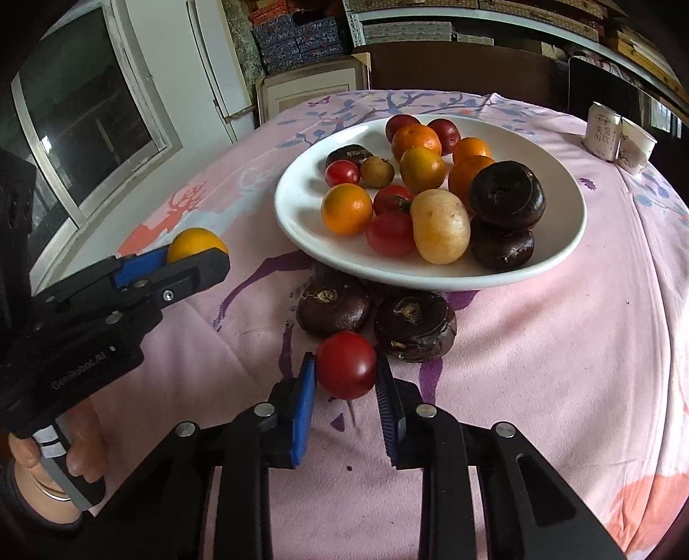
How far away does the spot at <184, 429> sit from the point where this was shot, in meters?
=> about 0.064 m
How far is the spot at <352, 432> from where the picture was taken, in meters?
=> about 0.116 m
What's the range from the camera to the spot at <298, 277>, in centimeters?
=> about 18.2 cm
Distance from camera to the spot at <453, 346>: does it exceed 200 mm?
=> no
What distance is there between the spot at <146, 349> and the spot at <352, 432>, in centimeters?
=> about 17.7 cm
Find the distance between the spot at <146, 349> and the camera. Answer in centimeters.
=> about 16.9 cm
